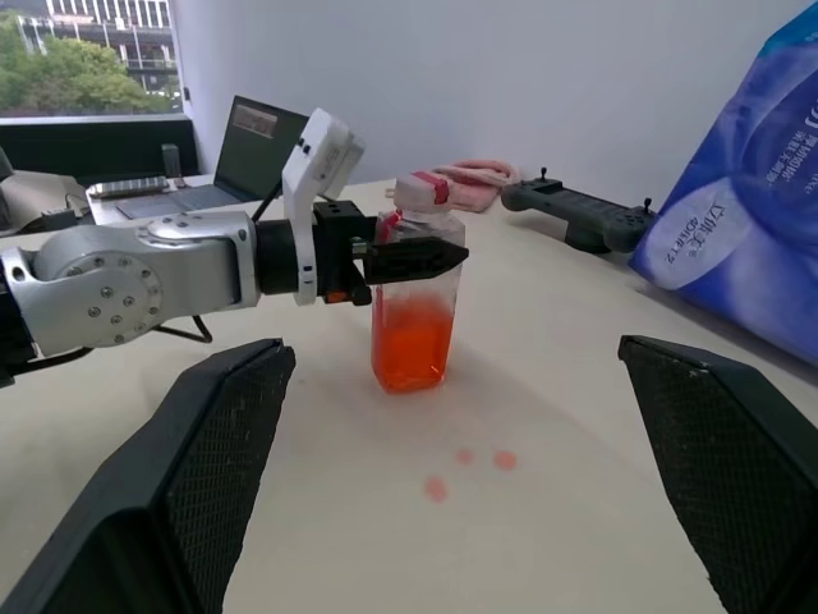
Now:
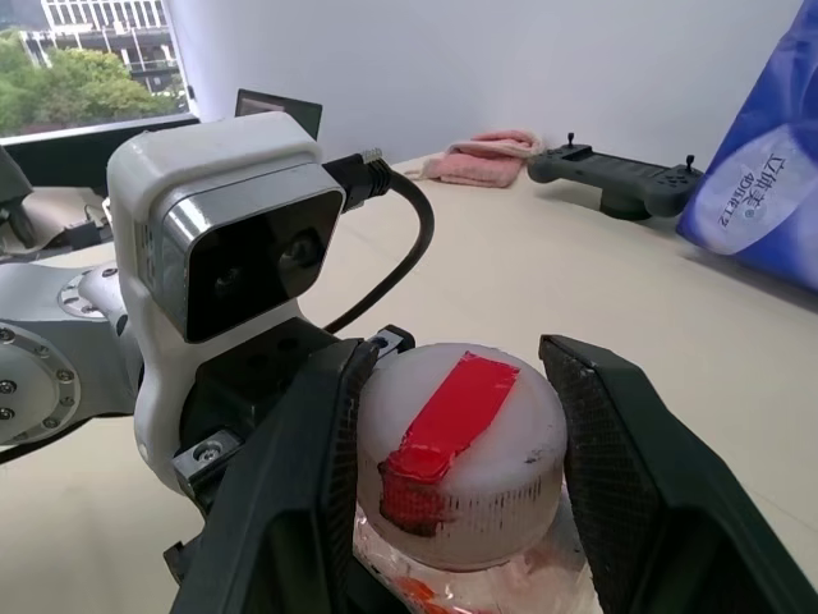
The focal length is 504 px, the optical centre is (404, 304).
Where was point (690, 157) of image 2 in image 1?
[648, 200]
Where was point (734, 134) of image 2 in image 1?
[684, 182]
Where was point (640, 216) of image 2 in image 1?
[601, 250]
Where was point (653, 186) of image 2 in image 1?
[612, 222]
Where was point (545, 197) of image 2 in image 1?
[516, 225]
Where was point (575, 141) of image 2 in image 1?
[547, 175]
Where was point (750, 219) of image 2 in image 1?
[693, 258]
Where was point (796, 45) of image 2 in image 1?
[739, 109]
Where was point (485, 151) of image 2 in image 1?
[464, 177]
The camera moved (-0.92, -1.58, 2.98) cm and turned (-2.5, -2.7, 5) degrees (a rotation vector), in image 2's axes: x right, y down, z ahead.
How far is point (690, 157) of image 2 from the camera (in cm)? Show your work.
Same point in image 1: (648, 200)
Lens distortion: small
Without the rotation = (648, 200) rotated by (2.5, 2.7, -5) degrees = (669, 151)
Shift in x = 669 − 690 = -21 px
Pixels from centre = 669 − 404 = 265 px
Depth = (focal length × move right − pixels from centre × move ahead) / shift = (504 × (-0.92) − 265 × 2.98) / (-21) = (-463.68 − 789.7) / (-21) = -1253.38 / (-21) = 59.7 cm
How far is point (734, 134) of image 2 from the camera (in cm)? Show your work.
Same point in image 1: (684, 182)
Lens distortion: small
Without the rotation = (684, 182) rotated by (2.5, 2.7, -5) degrees = (707, 129)
Shift in x = 707 − 734 = -27 px
Pixels from centre = 707 − 404 = 303 px
Depth = (focal length × move right − pixels from centre × move ahead) / shift = (504 × (-0.92) − 303 × 2.98) / (-27) = (-463.68 − 902.94) / (-27) = -1366.62 / (-27) = 50.6 cm
